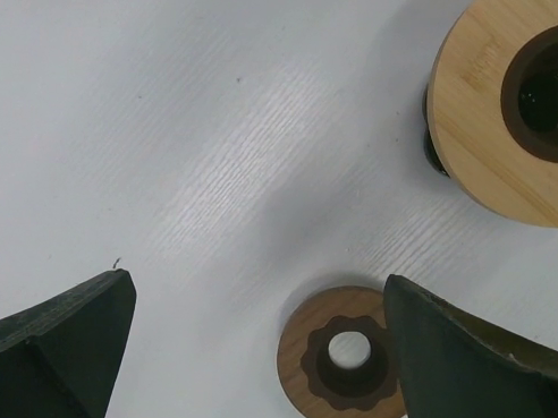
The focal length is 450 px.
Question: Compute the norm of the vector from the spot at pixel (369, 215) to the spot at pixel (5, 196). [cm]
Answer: 26

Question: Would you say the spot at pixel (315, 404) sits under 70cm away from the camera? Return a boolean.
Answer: True

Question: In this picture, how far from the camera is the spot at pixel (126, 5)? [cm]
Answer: 30

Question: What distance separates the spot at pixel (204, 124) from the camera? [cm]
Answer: 31

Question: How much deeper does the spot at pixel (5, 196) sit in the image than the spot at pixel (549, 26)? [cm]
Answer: 12

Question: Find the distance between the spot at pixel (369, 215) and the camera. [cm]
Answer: 30

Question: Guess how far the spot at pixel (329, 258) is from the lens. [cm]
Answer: 31

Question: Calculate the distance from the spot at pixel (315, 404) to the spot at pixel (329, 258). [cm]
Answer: 10

